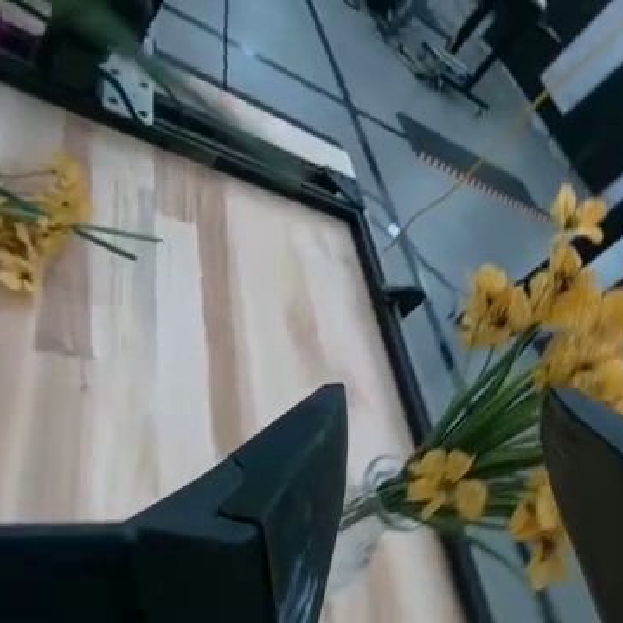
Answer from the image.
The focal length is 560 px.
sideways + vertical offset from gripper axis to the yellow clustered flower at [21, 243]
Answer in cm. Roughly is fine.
left 29 cm; down 4 cm
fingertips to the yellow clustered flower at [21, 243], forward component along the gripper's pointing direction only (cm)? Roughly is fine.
32 cm
